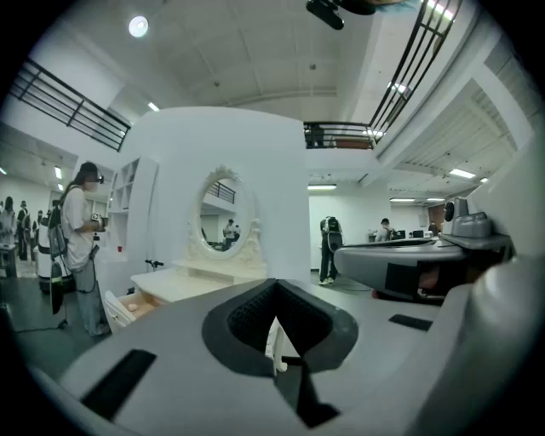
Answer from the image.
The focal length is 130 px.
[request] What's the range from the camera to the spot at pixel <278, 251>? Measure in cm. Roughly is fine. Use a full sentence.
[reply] From the look of it, the spot at pixel <278, 251> is 80 centimetres from the camera.
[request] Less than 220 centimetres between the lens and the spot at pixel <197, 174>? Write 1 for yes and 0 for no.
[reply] 1
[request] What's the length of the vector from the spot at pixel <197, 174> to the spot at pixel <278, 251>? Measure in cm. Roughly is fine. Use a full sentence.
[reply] The estimated distance from the spot at pixel <278, 251> to the spot at pixel <197, 174> is 100 centimetres.
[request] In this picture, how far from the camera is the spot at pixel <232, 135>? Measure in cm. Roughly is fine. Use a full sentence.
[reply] The camera depth at the spot at pixel <232, 135> is 105 centimetres.
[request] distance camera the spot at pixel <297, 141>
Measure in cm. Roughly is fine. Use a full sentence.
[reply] Relative to the camera, the spot at pixel <297, 141> sits at a depth of 92 centimetres.
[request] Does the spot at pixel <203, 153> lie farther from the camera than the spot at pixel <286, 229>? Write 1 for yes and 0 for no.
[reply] 1
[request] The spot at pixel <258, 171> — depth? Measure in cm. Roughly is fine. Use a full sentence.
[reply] Seen from the camera, the spot at pixel <258, 171> lies at a depth of 92 centimetres.
